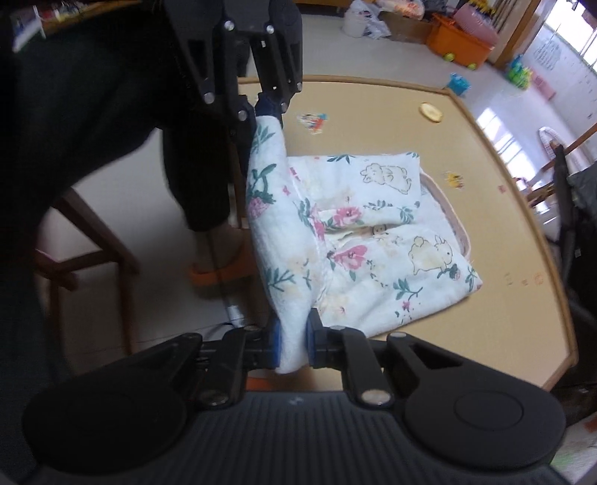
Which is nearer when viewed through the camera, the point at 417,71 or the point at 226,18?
the point at 226,18

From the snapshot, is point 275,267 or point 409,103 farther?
point 409,103

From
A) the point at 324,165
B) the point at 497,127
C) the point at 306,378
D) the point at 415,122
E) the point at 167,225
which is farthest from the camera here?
the point at 497,127

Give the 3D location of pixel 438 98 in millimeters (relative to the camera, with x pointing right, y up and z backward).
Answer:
(243, 254, -367)

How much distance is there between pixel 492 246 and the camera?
25.9 cm

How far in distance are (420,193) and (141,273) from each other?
673 mm

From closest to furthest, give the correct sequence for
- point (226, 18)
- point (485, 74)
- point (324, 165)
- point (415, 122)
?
1. point (226, 18)
2. point (324, 165)
3. point (415, 122)
4. point (485, 74)

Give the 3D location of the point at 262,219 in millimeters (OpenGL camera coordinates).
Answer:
(-15, 16, -137)

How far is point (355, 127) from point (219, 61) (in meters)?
0.209

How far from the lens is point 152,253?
26.69 inches

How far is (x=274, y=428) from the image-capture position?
4.5 centimetres

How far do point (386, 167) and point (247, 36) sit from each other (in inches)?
6.22

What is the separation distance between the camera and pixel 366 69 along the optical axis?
1.176 meters

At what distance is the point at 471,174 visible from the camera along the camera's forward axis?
30.0 centimetres

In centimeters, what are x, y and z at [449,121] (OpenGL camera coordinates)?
(23.9, 19.8, -34.3)

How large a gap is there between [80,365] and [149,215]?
0.475 metres

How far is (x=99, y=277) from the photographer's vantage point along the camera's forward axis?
624 millimetres

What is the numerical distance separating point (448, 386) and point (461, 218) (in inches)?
10.60

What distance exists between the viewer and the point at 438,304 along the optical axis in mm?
205

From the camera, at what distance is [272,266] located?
0.134m

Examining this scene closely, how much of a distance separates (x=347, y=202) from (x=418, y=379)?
0.167m

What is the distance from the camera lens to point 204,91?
0.127 m

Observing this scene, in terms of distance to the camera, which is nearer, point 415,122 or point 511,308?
point 511,308
